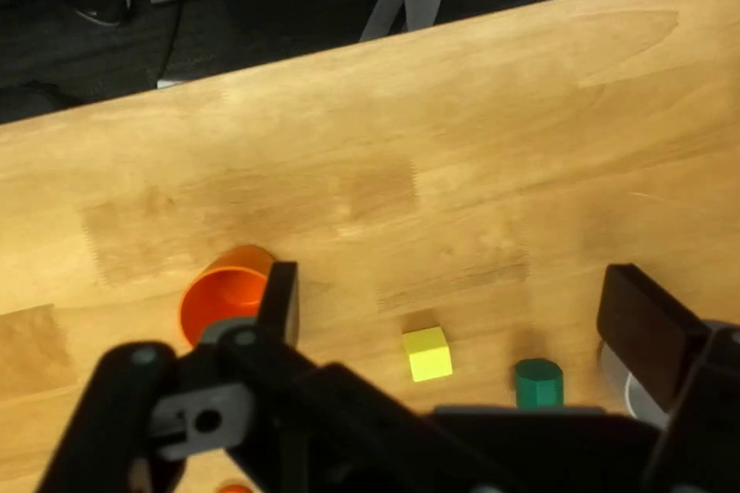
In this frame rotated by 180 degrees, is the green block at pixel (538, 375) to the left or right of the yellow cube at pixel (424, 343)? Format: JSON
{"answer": "left"}
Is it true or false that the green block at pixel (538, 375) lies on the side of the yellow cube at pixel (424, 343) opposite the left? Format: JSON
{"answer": "true"}
